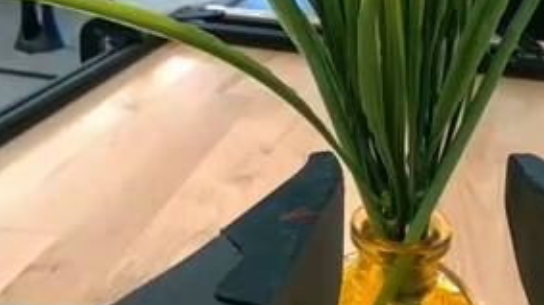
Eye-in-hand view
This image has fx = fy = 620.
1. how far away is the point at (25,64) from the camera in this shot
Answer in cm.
330.6 centimeters
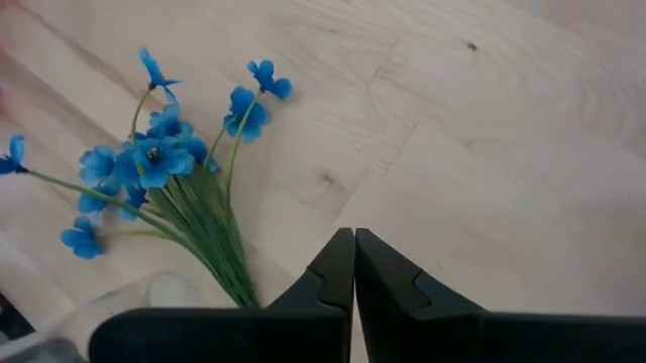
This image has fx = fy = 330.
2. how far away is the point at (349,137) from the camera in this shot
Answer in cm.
23.1 centimeters
